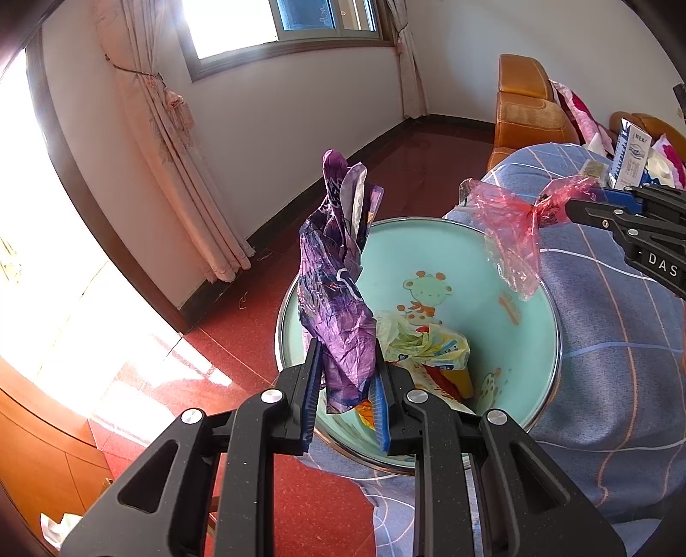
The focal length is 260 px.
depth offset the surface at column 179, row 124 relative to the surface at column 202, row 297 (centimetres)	-41.1
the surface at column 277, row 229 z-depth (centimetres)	130.3
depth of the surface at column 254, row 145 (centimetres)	101.4
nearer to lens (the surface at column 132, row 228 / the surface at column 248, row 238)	surface at column 132, row 228
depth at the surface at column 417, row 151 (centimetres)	186.3
